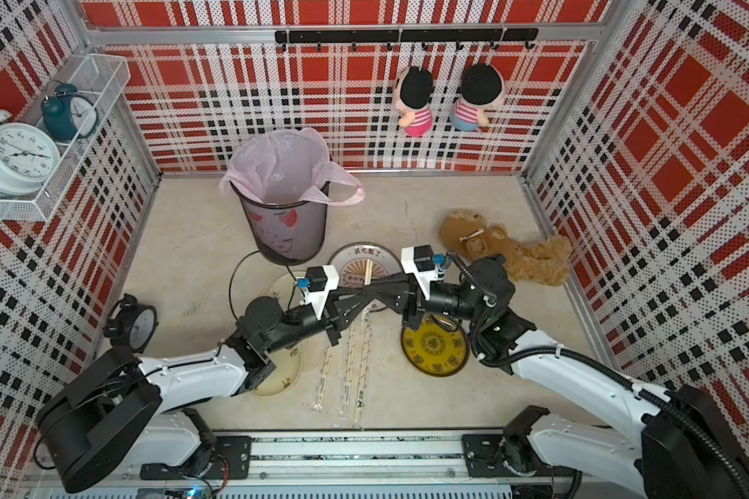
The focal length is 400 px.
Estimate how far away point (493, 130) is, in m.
1.180
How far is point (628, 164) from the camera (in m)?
0.877
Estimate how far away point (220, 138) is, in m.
1.192
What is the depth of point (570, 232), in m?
1.088
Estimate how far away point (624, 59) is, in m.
0.886
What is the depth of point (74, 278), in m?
0.893
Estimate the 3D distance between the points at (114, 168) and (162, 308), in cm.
40.4
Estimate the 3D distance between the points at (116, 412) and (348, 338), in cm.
54.8
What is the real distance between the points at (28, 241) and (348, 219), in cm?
72.5
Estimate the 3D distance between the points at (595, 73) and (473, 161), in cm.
39.1
